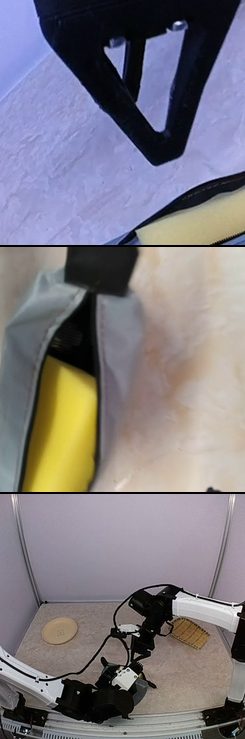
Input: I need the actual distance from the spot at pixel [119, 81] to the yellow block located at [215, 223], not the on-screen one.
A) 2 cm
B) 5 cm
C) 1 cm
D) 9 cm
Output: D)
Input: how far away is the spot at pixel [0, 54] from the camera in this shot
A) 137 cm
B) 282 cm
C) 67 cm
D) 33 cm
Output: C)
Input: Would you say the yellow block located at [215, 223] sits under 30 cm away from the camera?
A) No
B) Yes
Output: B)
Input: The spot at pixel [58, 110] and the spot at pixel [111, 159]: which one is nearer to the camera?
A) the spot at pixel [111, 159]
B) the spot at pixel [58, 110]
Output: A)
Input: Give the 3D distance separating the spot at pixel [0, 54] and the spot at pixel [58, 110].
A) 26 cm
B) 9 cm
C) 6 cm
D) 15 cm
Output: A)
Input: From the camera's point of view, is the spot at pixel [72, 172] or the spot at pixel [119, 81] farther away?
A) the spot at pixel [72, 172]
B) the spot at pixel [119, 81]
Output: A)
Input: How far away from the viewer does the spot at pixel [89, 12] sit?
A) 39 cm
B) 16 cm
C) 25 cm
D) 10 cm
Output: D)
